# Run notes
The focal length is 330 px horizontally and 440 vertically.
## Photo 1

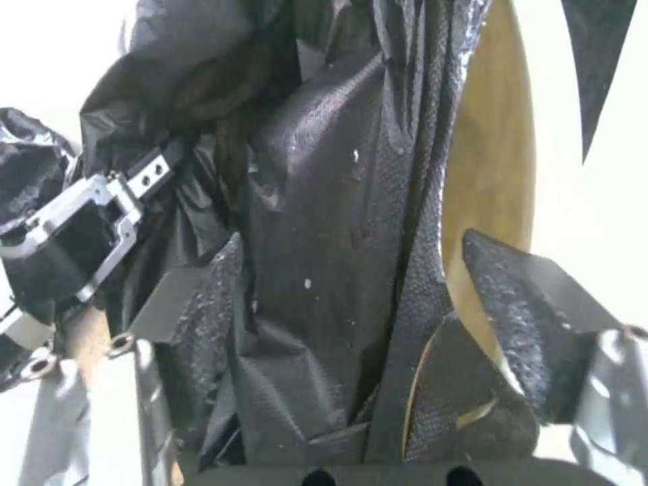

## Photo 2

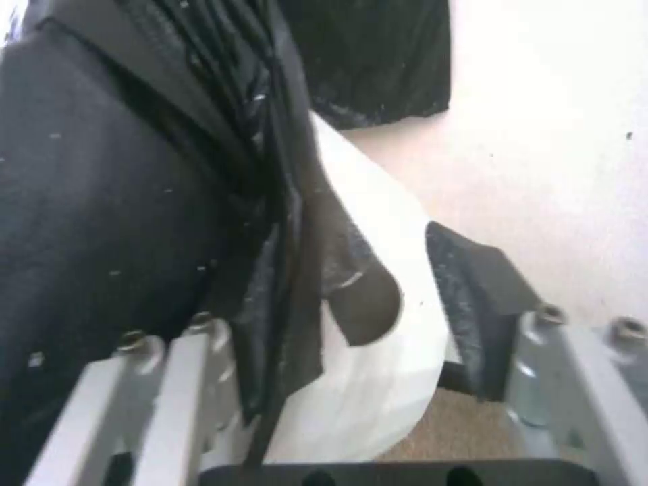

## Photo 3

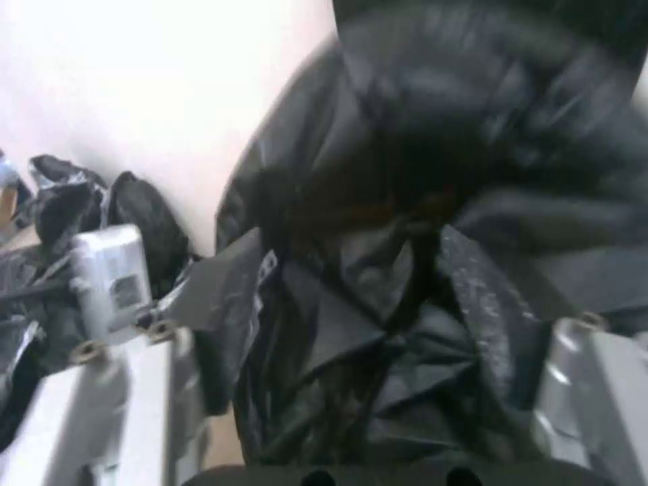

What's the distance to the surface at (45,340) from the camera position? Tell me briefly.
54.9 cm.
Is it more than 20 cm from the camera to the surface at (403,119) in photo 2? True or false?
True.
